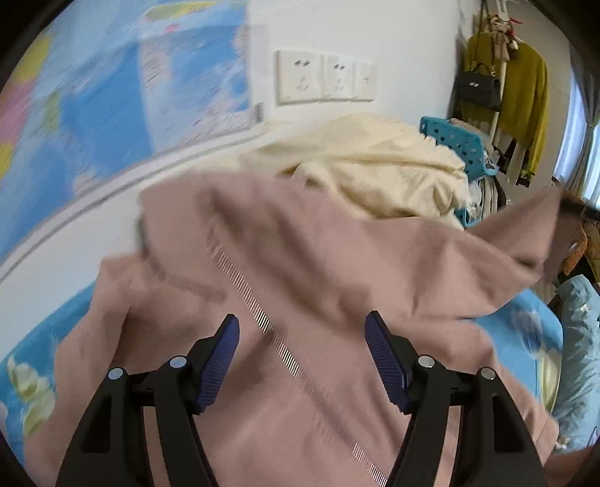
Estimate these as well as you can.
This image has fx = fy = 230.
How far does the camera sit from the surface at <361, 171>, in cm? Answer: Approx. 23.1 cm
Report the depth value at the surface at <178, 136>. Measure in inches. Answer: Approx. 8.9 in
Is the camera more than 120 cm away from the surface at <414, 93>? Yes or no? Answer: No
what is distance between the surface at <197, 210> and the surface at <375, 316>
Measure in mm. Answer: Approx. 171 mm
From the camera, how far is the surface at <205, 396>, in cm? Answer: Approx. 6.3 cm
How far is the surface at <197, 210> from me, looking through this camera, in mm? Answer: Approx. 193 mm
